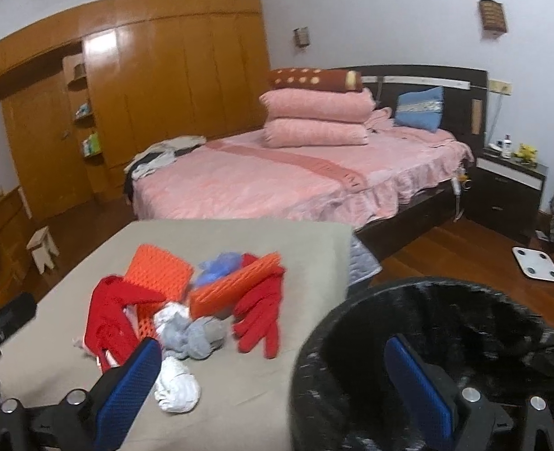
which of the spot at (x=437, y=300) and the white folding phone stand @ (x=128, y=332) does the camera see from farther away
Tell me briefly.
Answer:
This photo doesn't show any white folding phone stand.
Guess how far the white wad @ (x=178, y=386) is from the lens. In centimeters, please. Use a full sentence.
Answer:
Looking through the camera, the white wad @ (x=178, y=386) is about 22 cm away.
What depth does the camera see the spot at (x=296, y=49) at? In centimeters, please. Tell me briefly.
Answer:
The depth of the spot at (x=296, y=49) is 291 cm.
What's the camera depth reading for the spot at (x=458, y=209)? In centimeters, please. Tell me briefly.
Answer:
The spot at (x=458, y=209) is at a depth of 151 cm.
